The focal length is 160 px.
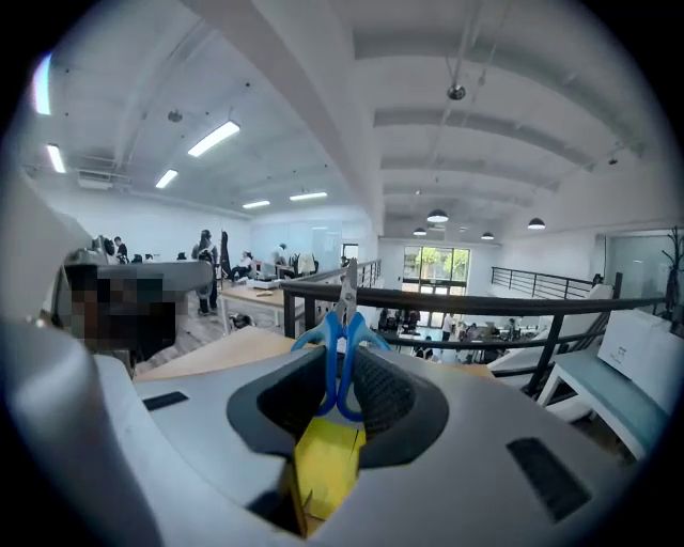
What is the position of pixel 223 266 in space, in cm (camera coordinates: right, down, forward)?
(-285.8, -9.7, 341.6)

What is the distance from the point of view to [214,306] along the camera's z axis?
2.942m

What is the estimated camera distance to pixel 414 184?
4.459m

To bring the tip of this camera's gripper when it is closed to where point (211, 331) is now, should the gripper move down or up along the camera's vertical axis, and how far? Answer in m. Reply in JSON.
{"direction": "down", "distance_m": 0.938}

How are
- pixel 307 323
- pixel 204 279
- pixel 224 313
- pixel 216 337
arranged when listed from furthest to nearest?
pixel 216 337, pixel 224 313, pixel 307 323, pixel 204 279

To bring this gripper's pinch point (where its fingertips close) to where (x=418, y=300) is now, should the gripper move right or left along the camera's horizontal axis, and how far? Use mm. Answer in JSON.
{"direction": "right", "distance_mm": 326}

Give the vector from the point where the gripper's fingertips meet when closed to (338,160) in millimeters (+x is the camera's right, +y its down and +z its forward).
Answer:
(-32, -1199, 1393)

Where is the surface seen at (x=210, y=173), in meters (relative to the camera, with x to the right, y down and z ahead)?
(-4.037, -2.972, 3.689)

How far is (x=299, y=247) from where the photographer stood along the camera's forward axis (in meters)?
5.633

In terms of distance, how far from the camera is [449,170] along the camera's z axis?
3.170 meters

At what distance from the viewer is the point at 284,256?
460.4 cm

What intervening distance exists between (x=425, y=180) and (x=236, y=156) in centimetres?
521.1

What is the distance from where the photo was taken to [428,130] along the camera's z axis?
2.313 meters

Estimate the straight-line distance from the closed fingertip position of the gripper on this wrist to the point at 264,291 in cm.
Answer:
164.0

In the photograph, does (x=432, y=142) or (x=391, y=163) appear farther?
(x=391, y=163)

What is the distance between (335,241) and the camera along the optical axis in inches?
219.08

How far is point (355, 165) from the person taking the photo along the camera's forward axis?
159.8cm

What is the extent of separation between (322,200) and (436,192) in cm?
378.0

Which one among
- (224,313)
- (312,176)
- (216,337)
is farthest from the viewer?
(312,176)

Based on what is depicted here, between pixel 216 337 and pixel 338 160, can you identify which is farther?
pixel 216 337

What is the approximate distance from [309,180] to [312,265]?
3.238 meters

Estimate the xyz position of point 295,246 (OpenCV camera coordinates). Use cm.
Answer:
(-166.6, -87.3, 563.8)

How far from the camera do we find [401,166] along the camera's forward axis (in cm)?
353.5

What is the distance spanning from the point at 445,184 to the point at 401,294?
5.155m

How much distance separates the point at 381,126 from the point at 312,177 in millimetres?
2787

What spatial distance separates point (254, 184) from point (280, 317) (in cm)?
505.6

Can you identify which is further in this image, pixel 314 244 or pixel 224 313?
pixel 314 244
